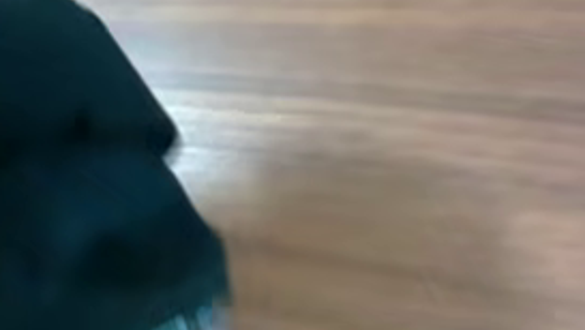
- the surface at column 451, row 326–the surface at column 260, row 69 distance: 19.5 cm
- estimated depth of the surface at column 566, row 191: 41.2 cm
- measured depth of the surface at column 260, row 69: 47.0 cm
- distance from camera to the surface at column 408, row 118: 44.1 cm
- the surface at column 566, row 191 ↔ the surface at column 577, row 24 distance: 9.9 cm
